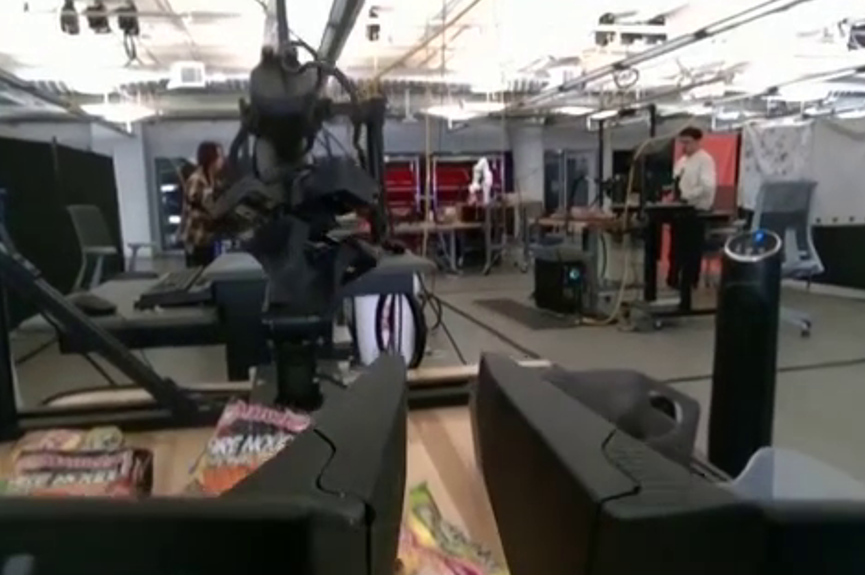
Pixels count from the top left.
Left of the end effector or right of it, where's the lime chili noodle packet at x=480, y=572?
right

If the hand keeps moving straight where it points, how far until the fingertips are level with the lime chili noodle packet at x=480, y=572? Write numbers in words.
two hundred twenty-three millimetres

